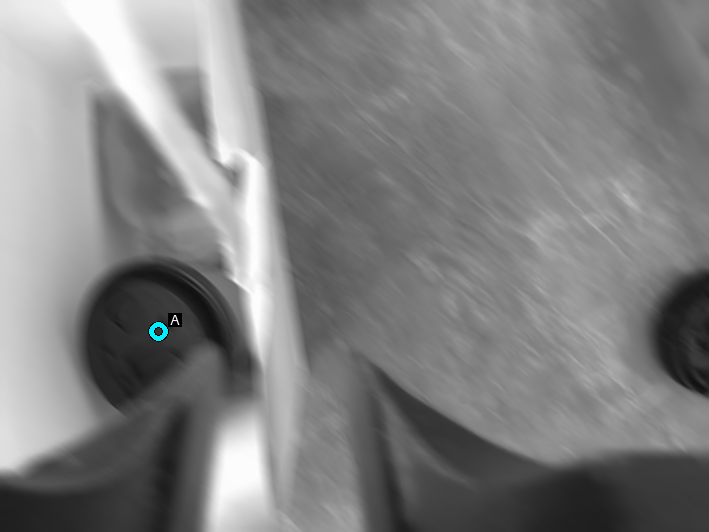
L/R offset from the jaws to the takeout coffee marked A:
left: 6 cm
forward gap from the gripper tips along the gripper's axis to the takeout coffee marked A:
8 cm
